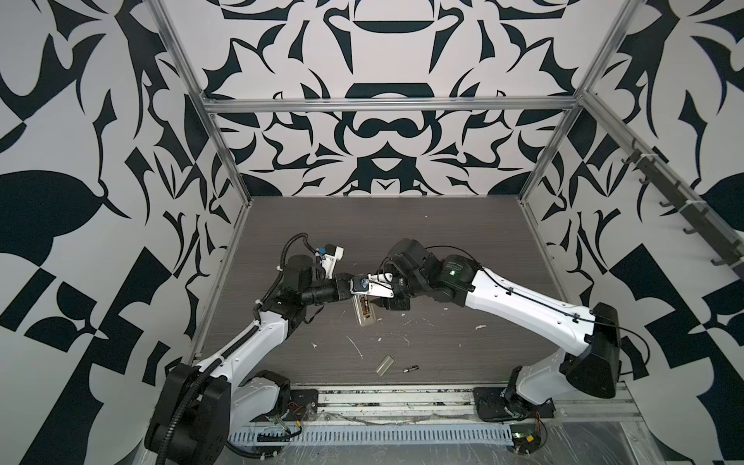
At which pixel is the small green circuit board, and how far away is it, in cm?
(526, 438), 71.4 cm
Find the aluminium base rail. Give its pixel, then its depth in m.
(360, 403), 0.765 m
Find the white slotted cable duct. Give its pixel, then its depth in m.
(266, 433), 0.738 m
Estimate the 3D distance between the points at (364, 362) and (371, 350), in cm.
3.8
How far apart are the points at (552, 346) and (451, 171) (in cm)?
82.2
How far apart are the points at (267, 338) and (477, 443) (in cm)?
57.1
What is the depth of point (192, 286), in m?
0.90
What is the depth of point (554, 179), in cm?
108.0
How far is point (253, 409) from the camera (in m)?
0.57
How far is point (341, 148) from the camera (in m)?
1.10
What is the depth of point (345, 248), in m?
0.77
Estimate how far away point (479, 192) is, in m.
1.27
